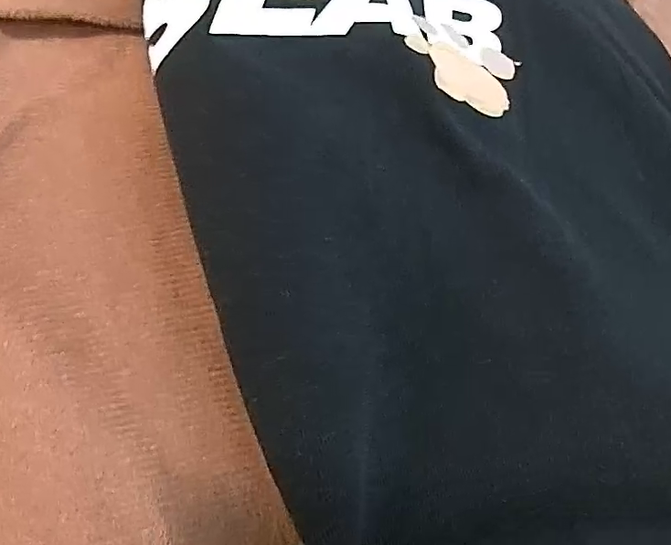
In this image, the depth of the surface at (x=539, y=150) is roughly 18 cm.
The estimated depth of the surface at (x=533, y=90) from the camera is 20 cm.
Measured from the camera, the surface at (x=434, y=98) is 16 cm away.
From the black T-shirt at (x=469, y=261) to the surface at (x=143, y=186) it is 9 cm.
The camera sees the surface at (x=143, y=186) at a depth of 14 cm.
